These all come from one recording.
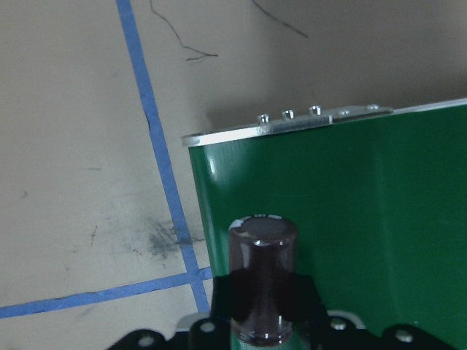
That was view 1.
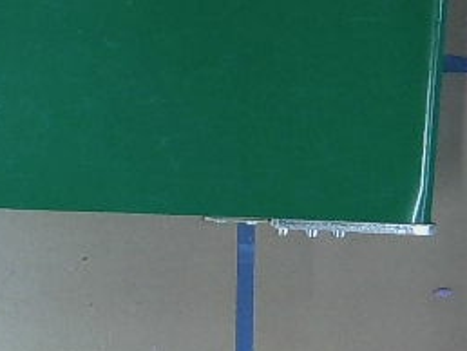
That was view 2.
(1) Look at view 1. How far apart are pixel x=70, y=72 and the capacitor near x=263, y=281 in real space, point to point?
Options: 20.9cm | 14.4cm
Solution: 20.9cm
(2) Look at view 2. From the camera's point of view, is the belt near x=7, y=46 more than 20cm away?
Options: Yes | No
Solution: Yes
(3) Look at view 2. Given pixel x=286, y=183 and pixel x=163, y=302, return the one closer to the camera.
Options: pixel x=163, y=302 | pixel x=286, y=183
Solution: pixel x=286, y=183
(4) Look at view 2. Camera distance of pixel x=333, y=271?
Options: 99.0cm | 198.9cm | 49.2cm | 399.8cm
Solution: 49.2cm
